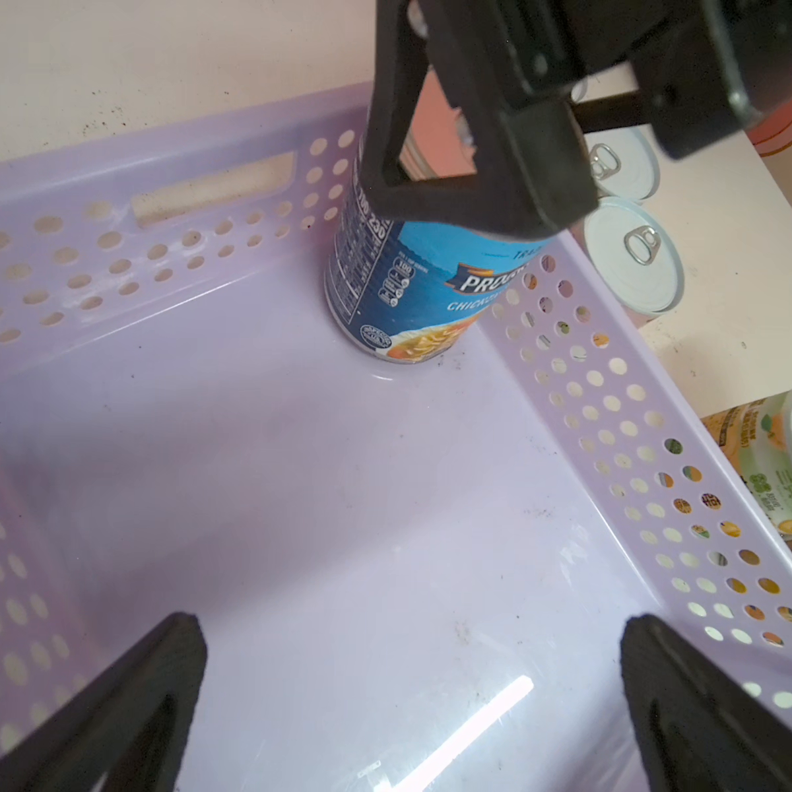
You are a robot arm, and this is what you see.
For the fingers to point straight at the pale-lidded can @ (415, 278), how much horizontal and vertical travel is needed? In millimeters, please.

2 to the right, 45 up

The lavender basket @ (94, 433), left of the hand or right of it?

left

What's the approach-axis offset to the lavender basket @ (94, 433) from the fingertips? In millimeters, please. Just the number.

97

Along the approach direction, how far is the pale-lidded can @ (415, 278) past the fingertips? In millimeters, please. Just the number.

113

